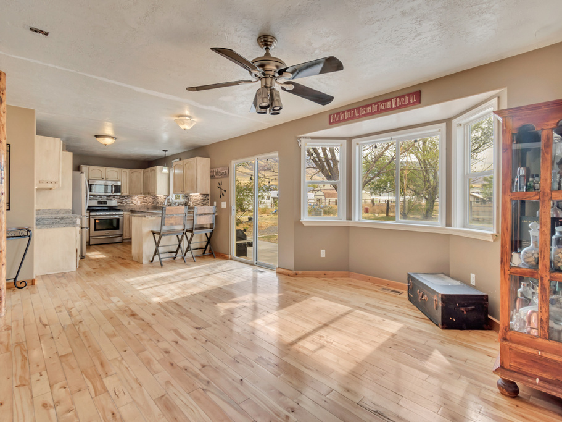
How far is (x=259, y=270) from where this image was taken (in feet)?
15.7

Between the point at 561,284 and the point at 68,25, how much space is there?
3593 millimetres

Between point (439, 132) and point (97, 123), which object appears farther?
point (97, 123)

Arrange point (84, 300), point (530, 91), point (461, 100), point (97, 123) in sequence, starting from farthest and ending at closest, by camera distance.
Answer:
point (97, 123), point (84, 300), point (461, 100), point (530, 91)

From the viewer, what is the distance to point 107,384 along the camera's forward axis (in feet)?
6.04

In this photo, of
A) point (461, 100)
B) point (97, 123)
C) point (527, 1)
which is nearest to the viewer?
point (527, 1)

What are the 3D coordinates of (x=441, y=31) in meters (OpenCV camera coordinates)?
(1.18, -1.32, 2.08)

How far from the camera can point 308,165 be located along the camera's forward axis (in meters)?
4.37

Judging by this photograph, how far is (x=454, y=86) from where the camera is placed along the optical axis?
2.73 metres

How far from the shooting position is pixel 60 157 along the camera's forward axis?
4513 mm

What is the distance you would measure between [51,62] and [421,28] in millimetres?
3150

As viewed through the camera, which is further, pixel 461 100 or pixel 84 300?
pixel 84 300

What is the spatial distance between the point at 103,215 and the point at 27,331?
547 centimetres

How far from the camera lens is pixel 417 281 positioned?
3028 mm

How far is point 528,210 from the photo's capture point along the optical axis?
168cm

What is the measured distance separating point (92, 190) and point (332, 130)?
644 centimetres

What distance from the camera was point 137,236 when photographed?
540cm

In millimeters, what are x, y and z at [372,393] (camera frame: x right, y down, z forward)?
(554, 1093, 1707)

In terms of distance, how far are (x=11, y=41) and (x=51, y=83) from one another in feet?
2.78

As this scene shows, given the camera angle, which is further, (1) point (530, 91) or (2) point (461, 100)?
(2) point (461, 100)

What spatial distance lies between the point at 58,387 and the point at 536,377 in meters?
2.83

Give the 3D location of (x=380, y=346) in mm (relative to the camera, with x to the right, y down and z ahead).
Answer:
(790, 1070, 2238)

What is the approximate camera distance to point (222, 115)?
4206 mm
